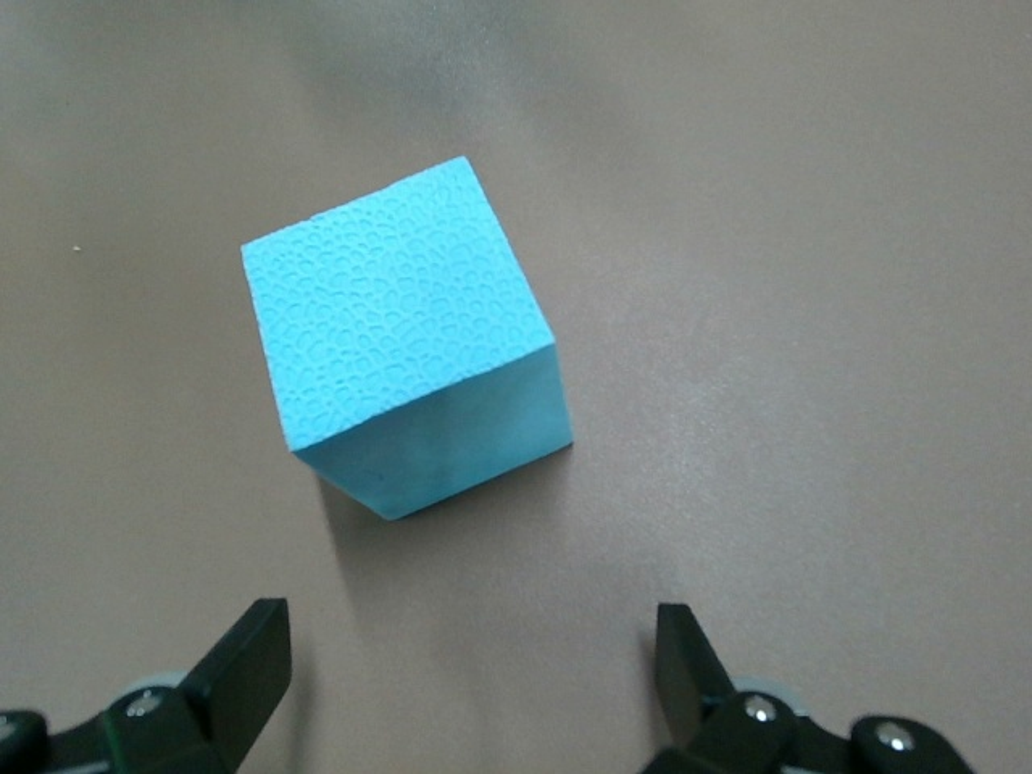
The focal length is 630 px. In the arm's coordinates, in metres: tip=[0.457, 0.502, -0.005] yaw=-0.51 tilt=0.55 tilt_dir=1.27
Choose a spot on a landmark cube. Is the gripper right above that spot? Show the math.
Landmark cube: pixel (403, 329)
Where the gripper would land: (484, 618)
Error right in the image: about -0.008 m
Error up in the image: about 0.057 m
Image right, in the arm's axes = (cos(yaw), sin(yaw)) = (cos(-0.51), sin(-0.51)) = (0.873, -0.488)
Image up, in the arm's axes = (-sin(yaw), cos(yaw)) = (0.488, 0.873)
Move = error right * image right + error up * image up = -0.008 * (0.873, -0.488) + 0.057 * (0.488, 0.873) = (0.021, 0.054) m
Goal = tip + move = (0.457, 0.502) + (0.021, 0.054) = (0.478, 0.556) m
Length of the move = sqrt(0.021^2 + 0.054^2) = 0.058 m
Lined up (within 0.02 m)? 0.058 >= 0.02, so no
